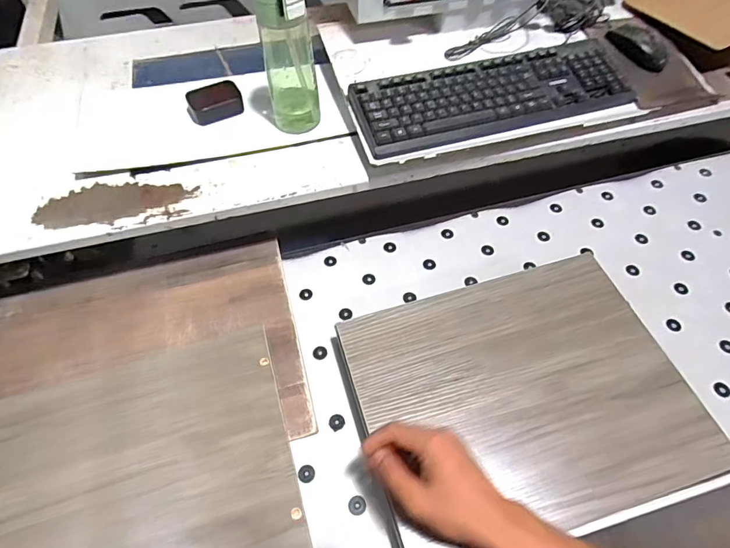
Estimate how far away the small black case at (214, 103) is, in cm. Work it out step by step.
Opposite edges: (187, 111), (241, 94)
Actual size ≈ 8.8 cm
Size in the image = √((241 - 187)² + (111 - 94)²) = 57 px
Focal length ≈ 450 px
Distance = focal length × actual size / size in the image = 450 × 8.8 / 57 = 69.5 cm
